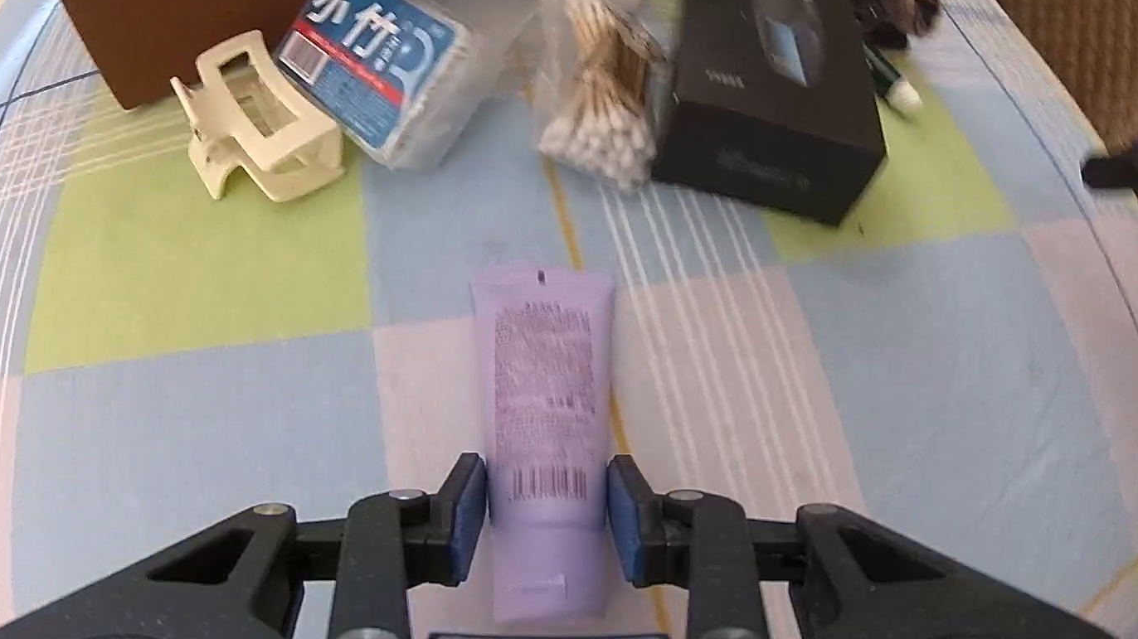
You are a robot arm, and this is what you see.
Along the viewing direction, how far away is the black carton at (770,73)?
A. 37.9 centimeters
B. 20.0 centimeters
B. 20.0 centimeters
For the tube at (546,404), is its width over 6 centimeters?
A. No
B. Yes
A. No
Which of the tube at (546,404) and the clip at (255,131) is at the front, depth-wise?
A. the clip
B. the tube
B. the tube
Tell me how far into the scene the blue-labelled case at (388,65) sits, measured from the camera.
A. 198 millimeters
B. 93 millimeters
A. 198 millimeters
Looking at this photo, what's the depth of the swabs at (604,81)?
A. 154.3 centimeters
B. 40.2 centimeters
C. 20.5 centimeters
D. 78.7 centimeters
C. 20.5 centimeters
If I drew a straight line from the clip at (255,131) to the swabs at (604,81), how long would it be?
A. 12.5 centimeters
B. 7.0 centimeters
A. 12.5 centimeters
